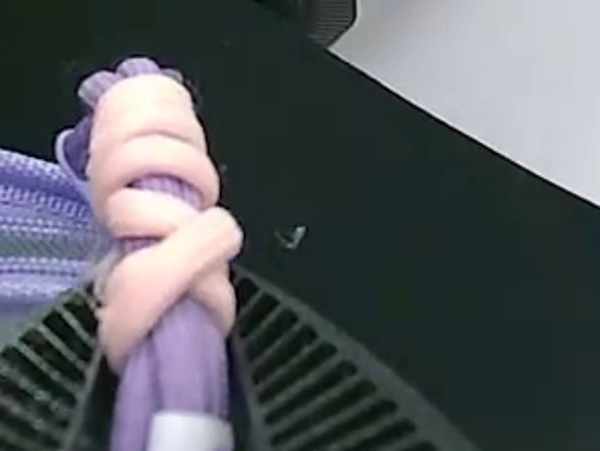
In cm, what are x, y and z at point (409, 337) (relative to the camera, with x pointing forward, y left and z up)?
(51.6, -6.0, -6.0)

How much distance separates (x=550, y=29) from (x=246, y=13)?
539 millimetres

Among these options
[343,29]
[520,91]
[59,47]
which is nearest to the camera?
[59,47]

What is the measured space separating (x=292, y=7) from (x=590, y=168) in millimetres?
849

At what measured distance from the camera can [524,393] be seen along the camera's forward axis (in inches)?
21.95

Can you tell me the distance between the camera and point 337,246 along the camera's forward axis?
0.517 metres

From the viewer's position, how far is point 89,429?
9.9 centimetres

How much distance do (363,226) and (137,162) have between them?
421mm

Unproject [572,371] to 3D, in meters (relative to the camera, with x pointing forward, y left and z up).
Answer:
(0.599, -0.169, -0.089)

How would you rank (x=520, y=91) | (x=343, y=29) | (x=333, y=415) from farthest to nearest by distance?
(x=343, y=29) → (x=520, y=91) → (x=333, y=415)

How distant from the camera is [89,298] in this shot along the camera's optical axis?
0.116 m

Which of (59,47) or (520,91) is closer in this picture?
(59,47)

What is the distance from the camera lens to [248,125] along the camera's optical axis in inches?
20.54

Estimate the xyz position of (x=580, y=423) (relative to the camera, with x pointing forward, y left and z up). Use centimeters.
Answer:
(57.8, -16.7, -11.7)

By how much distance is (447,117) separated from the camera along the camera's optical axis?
110.7 cm

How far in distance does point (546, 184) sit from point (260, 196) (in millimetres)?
280

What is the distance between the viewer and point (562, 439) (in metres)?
0.560

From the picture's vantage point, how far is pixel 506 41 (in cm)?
106.2

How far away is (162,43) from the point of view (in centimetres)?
51.0

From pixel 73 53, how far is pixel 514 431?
0.320 m

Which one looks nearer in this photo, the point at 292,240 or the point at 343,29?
the point at 292,240

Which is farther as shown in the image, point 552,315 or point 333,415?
point 552,315
